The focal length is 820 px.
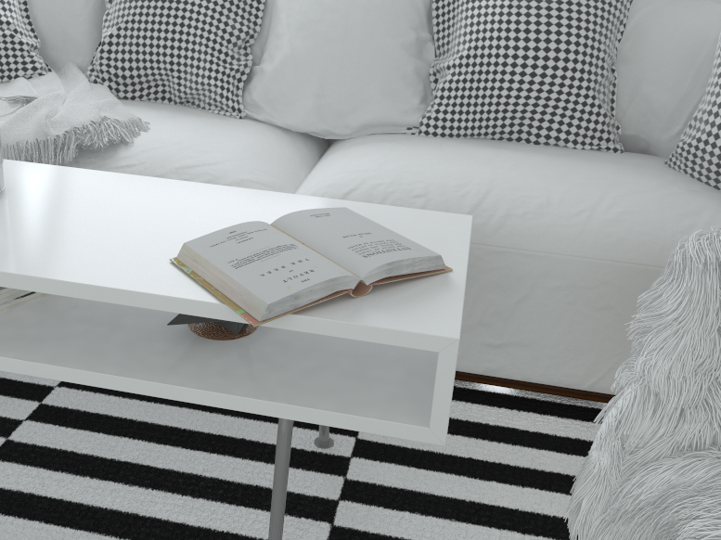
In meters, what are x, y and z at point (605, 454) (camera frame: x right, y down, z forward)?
(0.29, 0.22, 1.00)

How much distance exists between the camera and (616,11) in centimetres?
207

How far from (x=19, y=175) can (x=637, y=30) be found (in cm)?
152

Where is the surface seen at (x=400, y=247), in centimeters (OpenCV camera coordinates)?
(6, -3, 119)

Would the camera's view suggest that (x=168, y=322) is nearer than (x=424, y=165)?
Yes

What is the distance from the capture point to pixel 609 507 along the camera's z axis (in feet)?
3.22

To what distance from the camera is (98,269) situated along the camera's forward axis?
3.71ft

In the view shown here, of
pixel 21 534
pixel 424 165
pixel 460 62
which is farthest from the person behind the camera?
pixel 460 62

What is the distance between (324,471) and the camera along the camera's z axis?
158 centimetres

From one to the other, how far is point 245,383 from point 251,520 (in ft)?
1.32

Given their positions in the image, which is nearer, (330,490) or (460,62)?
(330,490)

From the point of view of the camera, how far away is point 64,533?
54.2 inches

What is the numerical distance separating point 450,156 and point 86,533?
3.69 feet

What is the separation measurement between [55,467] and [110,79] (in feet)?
3.79

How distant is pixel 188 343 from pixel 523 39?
123 cm

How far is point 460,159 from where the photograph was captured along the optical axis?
192 cm

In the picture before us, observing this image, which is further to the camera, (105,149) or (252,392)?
(105,149)

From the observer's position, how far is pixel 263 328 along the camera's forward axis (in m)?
1.30

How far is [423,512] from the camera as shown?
150 centimetres

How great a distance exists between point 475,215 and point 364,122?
0.52 m

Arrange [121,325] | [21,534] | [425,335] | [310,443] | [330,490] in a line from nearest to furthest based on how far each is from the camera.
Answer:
[425,335] → [121,325] → [21,534] → [330,490] → [310,443]

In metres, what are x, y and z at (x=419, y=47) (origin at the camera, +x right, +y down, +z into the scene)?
(0.16, -0.59, 2.15)

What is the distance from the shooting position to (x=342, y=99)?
2106 mm
